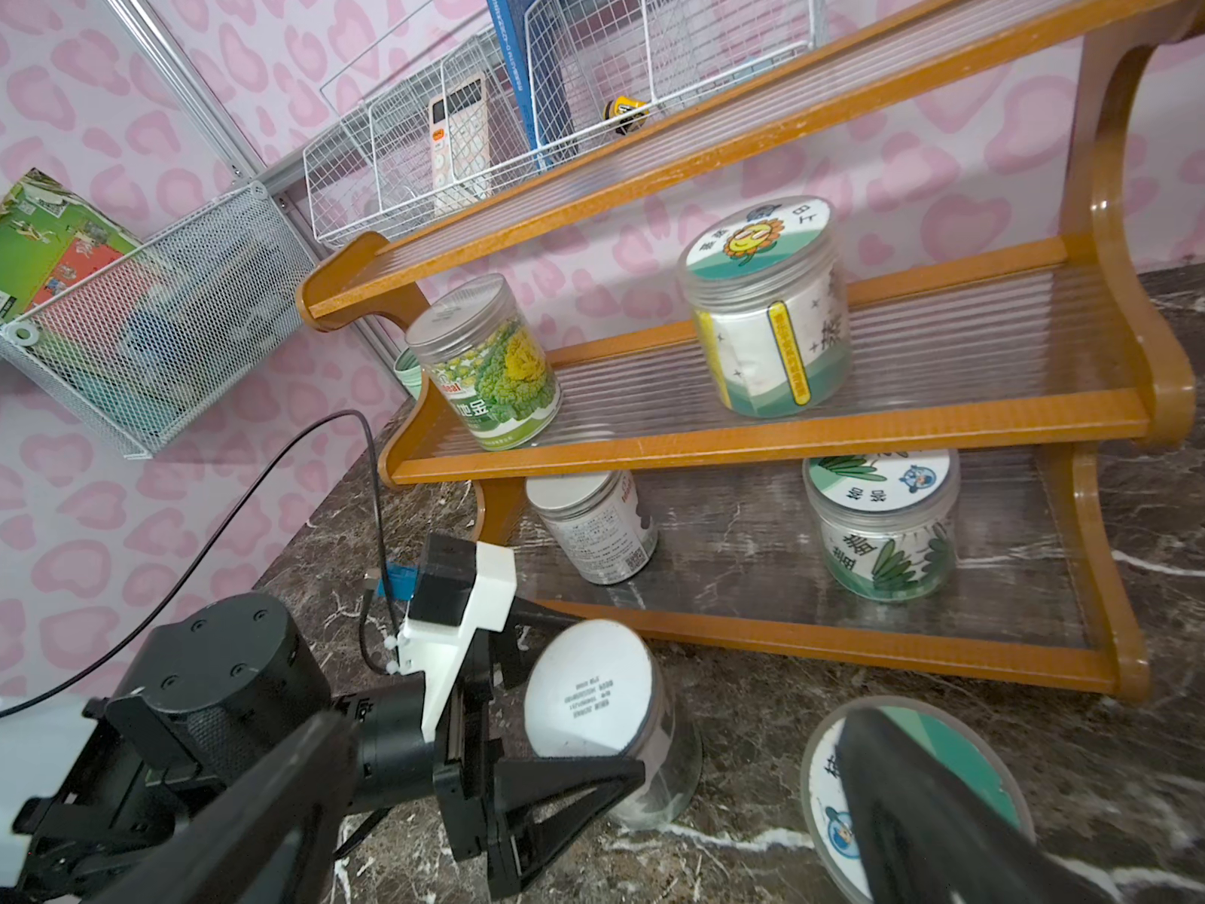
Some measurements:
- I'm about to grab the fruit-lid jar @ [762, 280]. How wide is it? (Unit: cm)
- around 7.9 centimeters
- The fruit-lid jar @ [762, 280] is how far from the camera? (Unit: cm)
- around 24.9 centimeters
